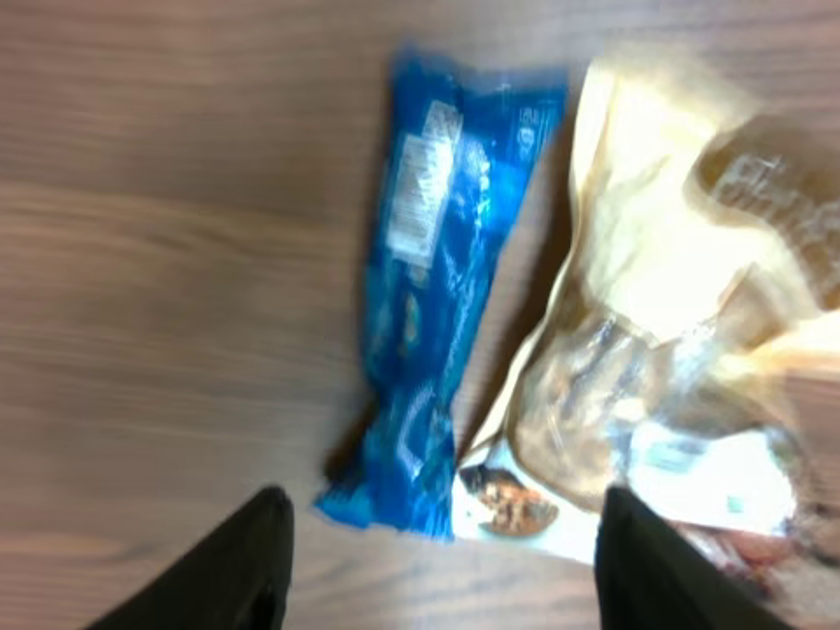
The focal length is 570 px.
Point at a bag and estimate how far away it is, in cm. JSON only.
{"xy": [476, 119], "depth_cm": 17.5}
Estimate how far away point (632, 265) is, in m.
0.183
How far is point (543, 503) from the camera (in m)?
0.221
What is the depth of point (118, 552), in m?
0.267
